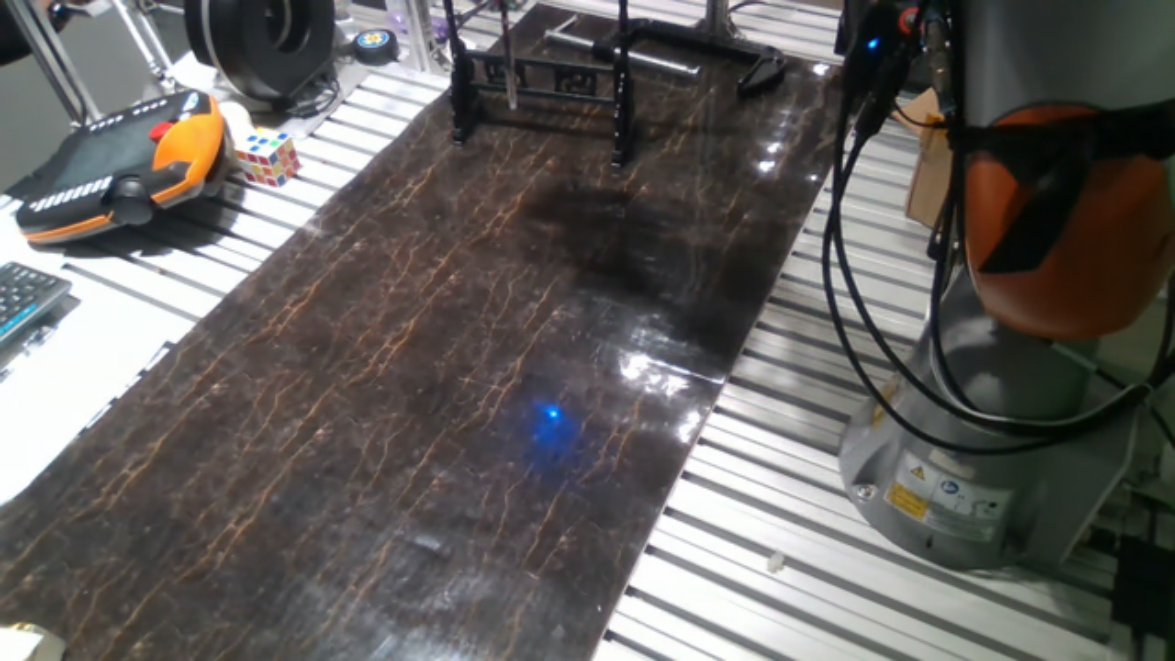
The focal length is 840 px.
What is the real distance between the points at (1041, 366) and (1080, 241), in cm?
9.3
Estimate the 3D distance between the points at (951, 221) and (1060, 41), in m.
0.129
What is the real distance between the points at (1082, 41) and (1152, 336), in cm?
18.0
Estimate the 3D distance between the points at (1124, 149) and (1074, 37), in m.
0.065
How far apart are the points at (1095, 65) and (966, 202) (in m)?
0.103
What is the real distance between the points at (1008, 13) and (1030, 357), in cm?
20.6
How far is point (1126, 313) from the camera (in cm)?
48.3
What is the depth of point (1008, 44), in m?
0.469
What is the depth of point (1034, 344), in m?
0.517
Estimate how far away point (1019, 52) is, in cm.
46.5
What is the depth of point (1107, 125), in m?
0.450
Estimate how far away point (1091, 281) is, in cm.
47.9
